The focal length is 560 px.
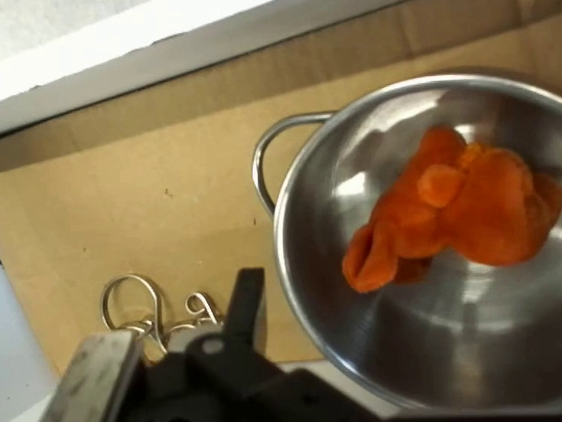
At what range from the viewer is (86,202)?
301 millimetres

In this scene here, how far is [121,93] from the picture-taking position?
27.4 centimetres

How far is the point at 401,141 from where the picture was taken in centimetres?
20.1

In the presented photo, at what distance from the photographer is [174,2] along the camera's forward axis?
167 millimetres

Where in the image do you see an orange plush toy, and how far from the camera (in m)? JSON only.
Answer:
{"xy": [472, 214], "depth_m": 0.173}

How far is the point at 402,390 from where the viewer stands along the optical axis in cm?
19.7

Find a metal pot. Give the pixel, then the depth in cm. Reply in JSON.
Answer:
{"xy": [290, 217], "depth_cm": 20.8}

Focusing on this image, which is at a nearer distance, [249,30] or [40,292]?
[249,30]

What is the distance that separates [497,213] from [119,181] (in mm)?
190

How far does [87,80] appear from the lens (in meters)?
0.210

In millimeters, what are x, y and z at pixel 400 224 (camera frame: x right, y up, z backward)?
(40, -5, -183)

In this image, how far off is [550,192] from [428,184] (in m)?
0.041

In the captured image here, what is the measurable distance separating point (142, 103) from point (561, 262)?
0.193 metres

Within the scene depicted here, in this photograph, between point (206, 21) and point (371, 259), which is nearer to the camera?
point (206, 21)

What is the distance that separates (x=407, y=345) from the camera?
209mm

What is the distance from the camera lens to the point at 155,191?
0.927 feet

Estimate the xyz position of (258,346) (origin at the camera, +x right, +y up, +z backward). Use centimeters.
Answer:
(-0.5, -3.1, -12.7)

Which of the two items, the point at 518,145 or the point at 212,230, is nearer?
the point at 518,145

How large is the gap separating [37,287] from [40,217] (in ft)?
0.145
